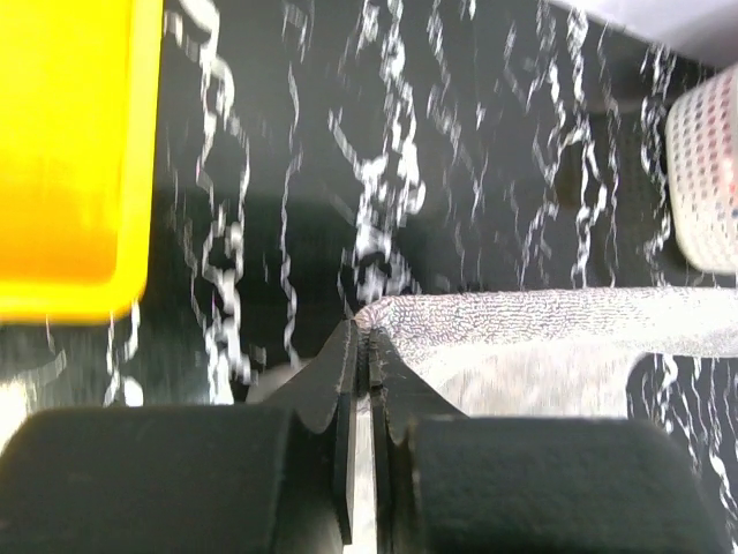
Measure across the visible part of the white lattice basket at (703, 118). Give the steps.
True size ≈ 19.0 cm
Edge pixels: (702, 84), (702, 269)
Size in the image = 269 - 84 = 185 px
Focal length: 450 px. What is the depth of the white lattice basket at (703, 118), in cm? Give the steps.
Depth = focal length · true size / size in the image = 450 · 19.0 / 185 = 46.2 cm
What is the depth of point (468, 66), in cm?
36.7
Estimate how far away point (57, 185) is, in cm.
23.1
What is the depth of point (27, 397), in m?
0.220
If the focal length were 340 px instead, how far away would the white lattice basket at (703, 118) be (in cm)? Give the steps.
Depth = focal length · true size / size in the image = 340 · 19.0 / 185 = 34.9 cm
